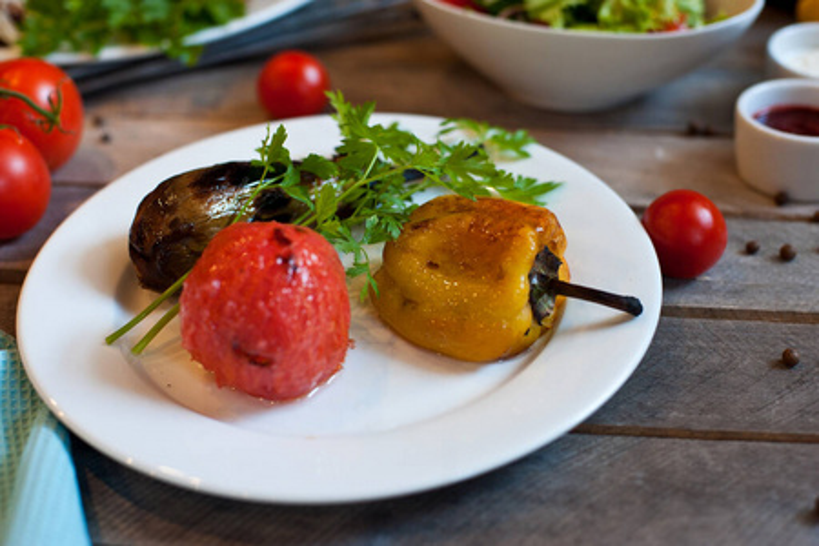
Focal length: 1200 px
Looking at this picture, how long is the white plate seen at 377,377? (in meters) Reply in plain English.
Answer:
Tip to tip, the white plate seen at 377,377 measures about 0.241 m.
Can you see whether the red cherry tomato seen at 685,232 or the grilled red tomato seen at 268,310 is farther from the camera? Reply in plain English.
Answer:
Of the red cherry tomato seen at 685,232 and the grilled red tomato seen at 268,310, the camera is farther from the red cherry tomato.
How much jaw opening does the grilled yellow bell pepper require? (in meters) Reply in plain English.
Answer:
The width across the grilled yellow bell pepper works out to 0.071 m.
